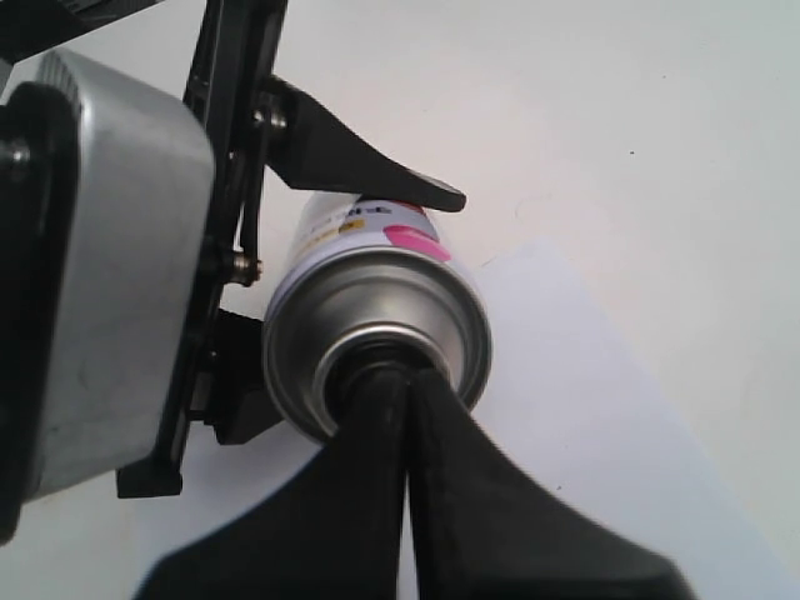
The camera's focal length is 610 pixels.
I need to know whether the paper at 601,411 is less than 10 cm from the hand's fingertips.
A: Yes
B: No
B: No

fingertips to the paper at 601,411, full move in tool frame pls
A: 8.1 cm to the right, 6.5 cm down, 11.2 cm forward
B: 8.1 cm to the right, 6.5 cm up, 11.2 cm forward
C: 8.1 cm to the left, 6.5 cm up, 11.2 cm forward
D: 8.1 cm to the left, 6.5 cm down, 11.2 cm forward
A: 8.1 cm to the right, 6.5 cm down, 11.2 cm forward

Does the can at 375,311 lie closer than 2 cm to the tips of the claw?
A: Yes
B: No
B: No

